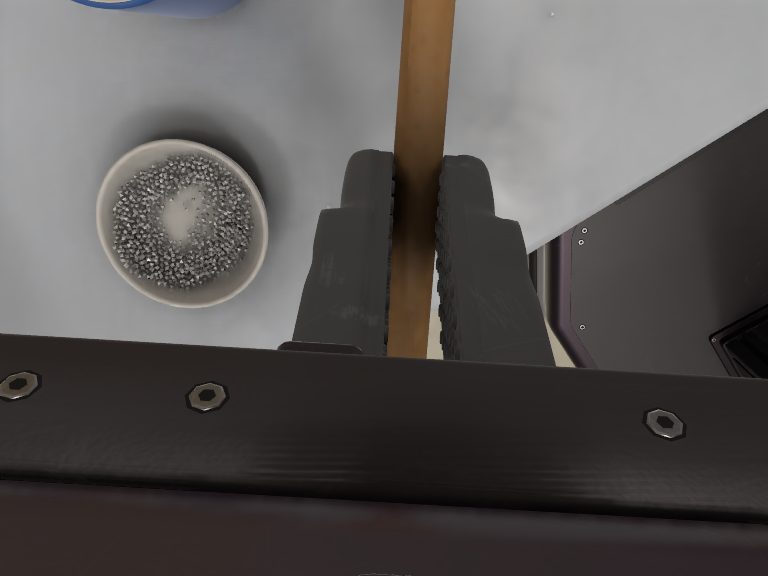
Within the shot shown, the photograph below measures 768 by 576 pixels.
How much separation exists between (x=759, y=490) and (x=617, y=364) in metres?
0.866

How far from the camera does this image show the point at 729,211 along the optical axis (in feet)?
2.653

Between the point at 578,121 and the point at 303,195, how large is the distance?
143mm

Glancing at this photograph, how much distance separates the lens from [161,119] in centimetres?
33.3

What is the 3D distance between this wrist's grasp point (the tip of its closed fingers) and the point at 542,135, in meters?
0.186

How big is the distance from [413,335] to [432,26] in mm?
73

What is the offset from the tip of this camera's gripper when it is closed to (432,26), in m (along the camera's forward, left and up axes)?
(-0.021, -0.003, 0.032)

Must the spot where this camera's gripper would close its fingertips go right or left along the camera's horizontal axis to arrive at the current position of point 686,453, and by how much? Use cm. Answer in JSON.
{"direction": "right", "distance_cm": 2.4}

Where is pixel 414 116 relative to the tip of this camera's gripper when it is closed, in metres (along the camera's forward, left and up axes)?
(-0.015, 0.001, 0.014)

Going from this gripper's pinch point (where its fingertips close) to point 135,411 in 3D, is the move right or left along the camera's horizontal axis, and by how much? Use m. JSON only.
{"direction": "left", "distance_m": 0.034}

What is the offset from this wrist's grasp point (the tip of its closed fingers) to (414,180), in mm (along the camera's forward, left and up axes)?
(-10, 1, 1)

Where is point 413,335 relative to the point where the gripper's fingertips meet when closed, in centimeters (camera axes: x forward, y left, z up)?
(0.4, 0.0, -3.6)

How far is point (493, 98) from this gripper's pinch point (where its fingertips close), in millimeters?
179

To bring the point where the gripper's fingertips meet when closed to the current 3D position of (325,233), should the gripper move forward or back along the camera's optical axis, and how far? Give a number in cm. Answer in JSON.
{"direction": "back", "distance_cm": 3.8}

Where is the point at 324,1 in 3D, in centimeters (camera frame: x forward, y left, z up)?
(31.1, 2.8, 13.6)

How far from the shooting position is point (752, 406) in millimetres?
75

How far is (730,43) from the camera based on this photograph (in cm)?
30.8

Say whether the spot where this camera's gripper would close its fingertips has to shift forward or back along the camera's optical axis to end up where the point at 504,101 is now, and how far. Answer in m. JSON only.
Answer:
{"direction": "forward", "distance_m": 0.160}

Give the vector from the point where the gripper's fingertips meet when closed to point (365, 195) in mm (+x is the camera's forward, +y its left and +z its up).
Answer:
(-25, 12, -5)

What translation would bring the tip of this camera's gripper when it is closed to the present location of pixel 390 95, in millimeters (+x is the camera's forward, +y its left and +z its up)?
(161, 4, 70)
